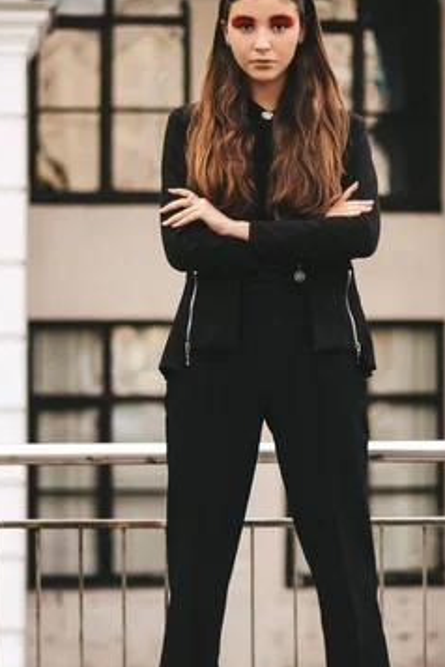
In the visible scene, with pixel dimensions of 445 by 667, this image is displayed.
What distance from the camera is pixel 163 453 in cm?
633

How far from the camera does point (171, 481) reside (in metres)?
4.76

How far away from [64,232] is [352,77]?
2.51m

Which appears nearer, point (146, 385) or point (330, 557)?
point (330, 557)

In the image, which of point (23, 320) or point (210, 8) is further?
point (210, 8)

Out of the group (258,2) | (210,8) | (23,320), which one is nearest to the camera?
(258,2)

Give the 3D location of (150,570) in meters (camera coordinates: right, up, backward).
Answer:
(-0.53, -1.76, -14.25)

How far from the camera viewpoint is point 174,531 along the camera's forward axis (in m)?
4.80

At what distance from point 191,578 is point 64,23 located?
1037 centimetres

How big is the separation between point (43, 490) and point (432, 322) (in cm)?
323

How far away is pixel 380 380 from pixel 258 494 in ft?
4.40

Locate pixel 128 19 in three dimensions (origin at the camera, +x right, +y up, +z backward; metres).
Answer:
(-0.72, 2.39, -14.64)

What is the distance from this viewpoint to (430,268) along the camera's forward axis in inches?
575

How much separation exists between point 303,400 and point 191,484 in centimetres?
35

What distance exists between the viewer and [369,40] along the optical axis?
1482 centimetres

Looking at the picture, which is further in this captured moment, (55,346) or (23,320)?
(55,346)

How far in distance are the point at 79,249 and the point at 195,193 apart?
987cm

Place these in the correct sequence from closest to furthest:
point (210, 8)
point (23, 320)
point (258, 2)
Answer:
point (258, 2) < point (23, 320) < point (210, 8)

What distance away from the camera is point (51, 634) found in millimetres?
13897

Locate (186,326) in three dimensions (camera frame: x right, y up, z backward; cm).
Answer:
(-9, 2, -473)

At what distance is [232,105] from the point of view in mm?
4732

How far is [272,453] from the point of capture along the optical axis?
6062 mm

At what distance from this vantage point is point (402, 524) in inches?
273
